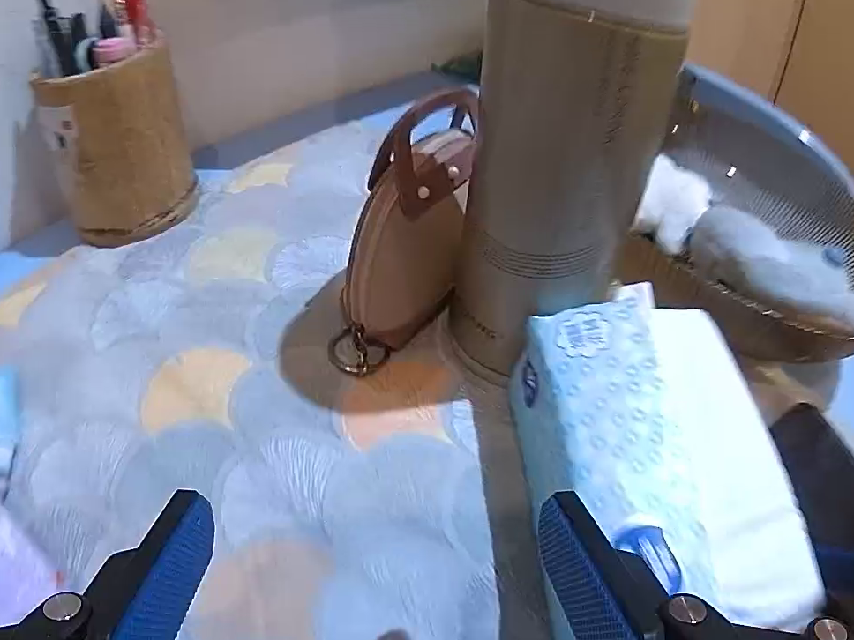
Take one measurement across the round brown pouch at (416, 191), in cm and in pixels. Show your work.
Physical size ≈ 12.7 cm
Opposite edges: (381, 366), (437, 92)
Size in pixels = √((437 − 381)² + (366 − 92)²) = 280 px
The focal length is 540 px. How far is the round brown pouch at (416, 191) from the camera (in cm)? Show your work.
Depth = focal length × physical size / size in pixels = 540 × 12.7 / 280 = 24.5 cm
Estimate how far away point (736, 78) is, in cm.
132.3
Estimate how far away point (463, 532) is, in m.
0.196
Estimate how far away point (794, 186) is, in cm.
32.5
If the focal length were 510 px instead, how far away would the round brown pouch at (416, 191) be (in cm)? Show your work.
Depth = focal length × physical size / size in pixels = 510 × 12.7 / 280 = 23.1 cm
